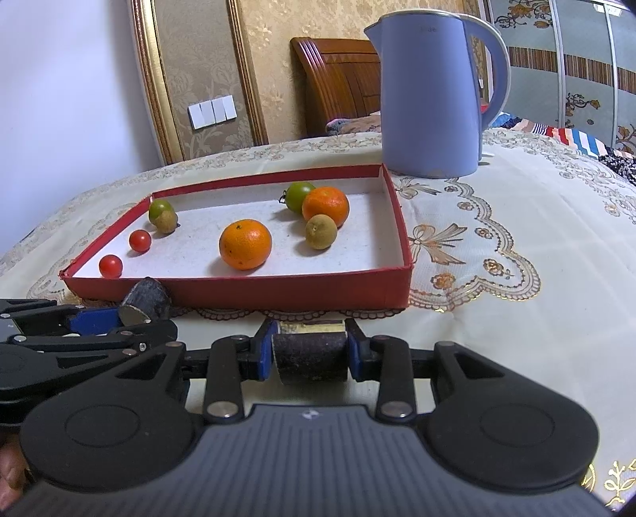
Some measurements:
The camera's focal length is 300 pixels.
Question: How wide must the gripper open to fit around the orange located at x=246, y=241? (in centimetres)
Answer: From the image, the width of the orange located at x=246, y=241 is estimated at 4.2 cm.

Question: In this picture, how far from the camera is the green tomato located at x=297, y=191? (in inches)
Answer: The camera is separated from the green tomato located at x=297, y=191 by 11.5 in.

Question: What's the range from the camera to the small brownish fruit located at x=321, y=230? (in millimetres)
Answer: The estimated depth of the small brownish fruit located at x=321, y=230 from the camera is 235 mm.

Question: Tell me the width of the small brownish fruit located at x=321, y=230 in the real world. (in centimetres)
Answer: The real-world width of the small brownish fruit located at x=321, y=230 is close to 2.6 cm.

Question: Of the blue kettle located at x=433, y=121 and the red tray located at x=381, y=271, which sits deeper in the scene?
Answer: Between the red tray located at x=381, y=271 and the blue kettle located at x=433, y=121, the one that lies farther from the camera is the blue kettle.

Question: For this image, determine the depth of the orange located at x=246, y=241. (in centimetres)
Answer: The depth of the orange located at x=246, y=241 is 22.2 cm.

